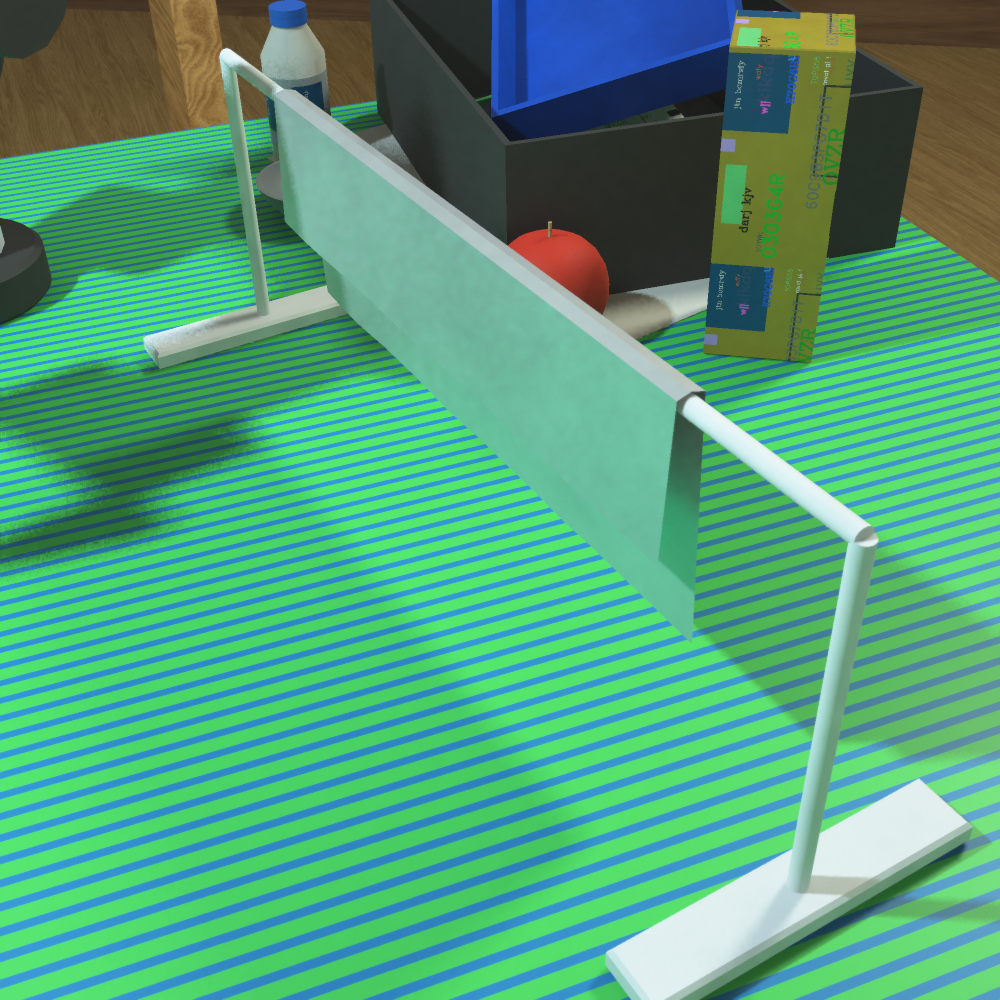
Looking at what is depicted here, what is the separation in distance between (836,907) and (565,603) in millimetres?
212

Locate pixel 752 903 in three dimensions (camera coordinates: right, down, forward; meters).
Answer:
(0.097, 0.155, 0.502)

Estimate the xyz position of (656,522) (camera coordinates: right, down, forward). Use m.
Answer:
(0.059, 0.009, 0.494)

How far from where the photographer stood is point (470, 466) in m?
0.755

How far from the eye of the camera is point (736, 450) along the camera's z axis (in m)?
0.441

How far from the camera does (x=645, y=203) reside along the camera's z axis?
881 mm

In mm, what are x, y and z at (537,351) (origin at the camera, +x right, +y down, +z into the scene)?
(15, -61, 536)

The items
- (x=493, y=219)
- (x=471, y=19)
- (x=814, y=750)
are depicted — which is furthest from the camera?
(x=471, y=19)

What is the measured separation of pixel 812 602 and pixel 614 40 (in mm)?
514

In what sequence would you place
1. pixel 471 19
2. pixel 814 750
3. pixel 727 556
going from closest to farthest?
pixel 814 750 < pixel 727 556 < pixel 471 19

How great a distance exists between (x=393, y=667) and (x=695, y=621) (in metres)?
0.151

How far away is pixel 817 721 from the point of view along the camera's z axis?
1.483 feet

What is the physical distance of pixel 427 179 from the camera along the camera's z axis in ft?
3.473

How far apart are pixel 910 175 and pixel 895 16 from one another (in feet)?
2.884

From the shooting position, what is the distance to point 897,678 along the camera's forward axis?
61.3 cm

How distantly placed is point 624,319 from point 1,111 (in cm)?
281.8

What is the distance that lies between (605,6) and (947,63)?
8.903 feet

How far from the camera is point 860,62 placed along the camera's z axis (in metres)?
0.953

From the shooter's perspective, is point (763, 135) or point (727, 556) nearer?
point (727, 556)

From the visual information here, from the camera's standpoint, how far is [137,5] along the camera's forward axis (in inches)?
151.66

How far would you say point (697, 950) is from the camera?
48.6cm

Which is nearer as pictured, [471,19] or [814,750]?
[814,750]

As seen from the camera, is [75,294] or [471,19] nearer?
[75,294]
